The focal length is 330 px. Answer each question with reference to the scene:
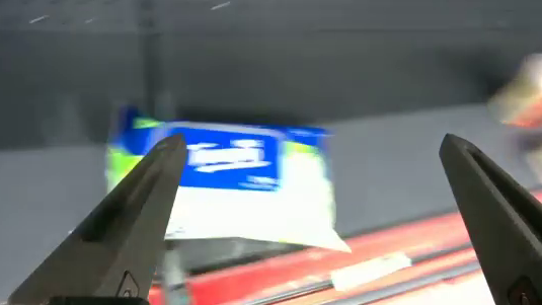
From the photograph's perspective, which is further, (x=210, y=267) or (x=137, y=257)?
(x=210, y=267)

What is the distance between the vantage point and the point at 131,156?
0.280 m

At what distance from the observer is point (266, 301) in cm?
30.7

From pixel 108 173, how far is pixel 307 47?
293 millimetres

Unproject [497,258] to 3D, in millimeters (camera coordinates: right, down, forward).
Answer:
(61, 29, 85)

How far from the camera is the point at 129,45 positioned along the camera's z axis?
1.284ft

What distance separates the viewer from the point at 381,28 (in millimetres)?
494

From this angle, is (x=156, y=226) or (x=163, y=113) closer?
(x=156, y=226)

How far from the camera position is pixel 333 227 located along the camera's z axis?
0.320 meters

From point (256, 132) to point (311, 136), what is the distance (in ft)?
0.185

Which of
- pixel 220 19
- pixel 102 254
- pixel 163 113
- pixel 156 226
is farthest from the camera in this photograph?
pixel 220 19

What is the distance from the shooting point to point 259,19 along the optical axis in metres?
0.434

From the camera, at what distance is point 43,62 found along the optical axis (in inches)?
14.06

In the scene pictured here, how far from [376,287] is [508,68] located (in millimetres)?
434

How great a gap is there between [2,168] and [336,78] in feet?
1.196

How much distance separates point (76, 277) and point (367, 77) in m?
0.432

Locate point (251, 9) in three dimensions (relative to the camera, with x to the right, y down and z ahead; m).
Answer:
(-0.024, -0.180, 0.421)

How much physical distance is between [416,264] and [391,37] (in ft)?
1.087

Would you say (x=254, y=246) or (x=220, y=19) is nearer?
(x=254, y=246)

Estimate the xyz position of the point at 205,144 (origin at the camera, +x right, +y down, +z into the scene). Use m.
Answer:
(-0.054, -0.007, 0.277)

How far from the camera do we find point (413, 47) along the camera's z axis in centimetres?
49.4

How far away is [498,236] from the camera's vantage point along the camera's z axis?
8.5 centimetres

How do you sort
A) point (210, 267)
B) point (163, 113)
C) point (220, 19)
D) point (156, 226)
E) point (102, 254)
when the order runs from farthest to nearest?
point (220, 19) > point (163, 113) > point (210, 267) > point (156, 226) > point (102, 254)
